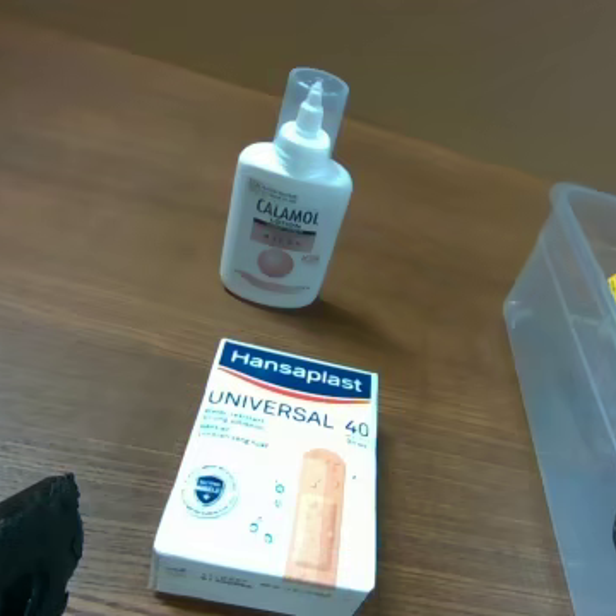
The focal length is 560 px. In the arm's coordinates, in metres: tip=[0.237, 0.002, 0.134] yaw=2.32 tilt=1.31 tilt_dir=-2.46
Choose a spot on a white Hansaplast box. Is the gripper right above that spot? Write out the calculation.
White Hansaplast box: at (266, 544)
Spot straight below the gripper: below the image
Gap right in the image ≈ 0.001 m
Gap up in the image ≈ 0.045 m
Image right, in the arm's axes = (cos(yaw), sin(yaw)) = (cos(2.32), sin(2.32)) = (-0.681, 0.732)
Image up, in the arm's axes = (-sin(yaw), cos(yaw)) = (-0.732, -0.681)
Move = gap right × image right + gap up × image up = 0.001 × (-0.681, 0.732) + 0.045 × (-0.732, -0.681) = (-0.034, -0.030) m
New position = tip + move = (0.237, 0.002) + (-0.034, -0.030) = (0.203, -0.028) m
Distance to move = √((-0.034)² + (-0.030)²) = 0.045 m
Lined up (within 0.02 m)? 0.045 ≥ 0.02, so no
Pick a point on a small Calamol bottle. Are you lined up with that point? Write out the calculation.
Small Calamol bottle: at (291, 185)
Spot straight below the gripper: below the image
Gap right in the image ≈ -0.015 m
Gap up in the image ≈ 0.208 m
Image right, in the arm's axes = (cos(yaw), sin(yaw)) = (cos(2.32), sin(2.32)) = (-0.681, 0.732)
Image up, in the arm's axes = (-sin(yaw), cos(yaw)) = (-0.732, -0.681)
Move = gap right × image right + gap up × image up = -0.015 × (-0.681, 0.732) + 0.208 × (-0.732, -0.681) = (-0.142, -0.153) m
New position = tip + move = (0.237, 0.002) + (-0.142, -0.153) = (0.095, -0.151) m
Distance to move = √((-0.142)² + (-0.153)²) = 0.209 m
Lined up (within 0.02 m)? 0.209 ≥ 0.02, so no
